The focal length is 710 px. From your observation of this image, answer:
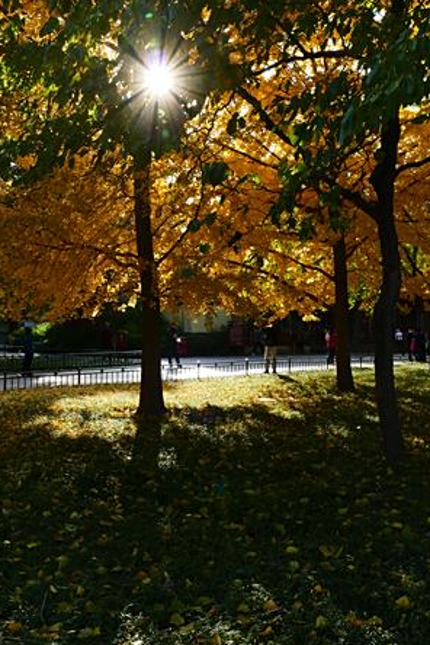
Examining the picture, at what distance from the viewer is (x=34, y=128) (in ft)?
22.4

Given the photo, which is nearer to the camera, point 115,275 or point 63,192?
point 63,192

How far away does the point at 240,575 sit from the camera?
18.2 feet

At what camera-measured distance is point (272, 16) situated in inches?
245

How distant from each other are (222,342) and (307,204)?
35.6 metres

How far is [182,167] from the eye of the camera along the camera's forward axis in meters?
10.7

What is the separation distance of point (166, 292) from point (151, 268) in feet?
3.53

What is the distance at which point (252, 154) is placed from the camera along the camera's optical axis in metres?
12.2

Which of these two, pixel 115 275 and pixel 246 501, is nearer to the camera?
pixel 246 501

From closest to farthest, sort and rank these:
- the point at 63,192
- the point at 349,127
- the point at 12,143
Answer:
the point at 349,127
the point at 12,143
the point at 63,192

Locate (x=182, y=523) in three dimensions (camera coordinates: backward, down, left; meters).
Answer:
(-6.88, 1.90, 0.31)

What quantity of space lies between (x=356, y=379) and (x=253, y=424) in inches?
420

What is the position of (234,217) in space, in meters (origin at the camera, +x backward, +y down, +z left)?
(-11.66, -1.73, -0.32)

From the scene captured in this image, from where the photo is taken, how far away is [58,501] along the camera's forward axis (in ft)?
25.1

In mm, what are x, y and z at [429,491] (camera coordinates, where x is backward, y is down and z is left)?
(-7836, 1800, -2285)

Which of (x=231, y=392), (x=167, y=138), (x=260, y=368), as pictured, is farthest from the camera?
(x=260, y=368)

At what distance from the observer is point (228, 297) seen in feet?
46.1

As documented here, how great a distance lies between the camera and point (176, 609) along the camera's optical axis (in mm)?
4910

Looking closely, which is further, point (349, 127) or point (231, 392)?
point (231, 392)

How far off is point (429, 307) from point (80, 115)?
1931 cm

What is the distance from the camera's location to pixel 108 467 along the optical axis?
365 inches

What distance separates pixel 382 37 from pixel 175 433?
24.3 ft

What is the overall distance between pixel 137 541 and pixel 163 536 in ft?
0.78
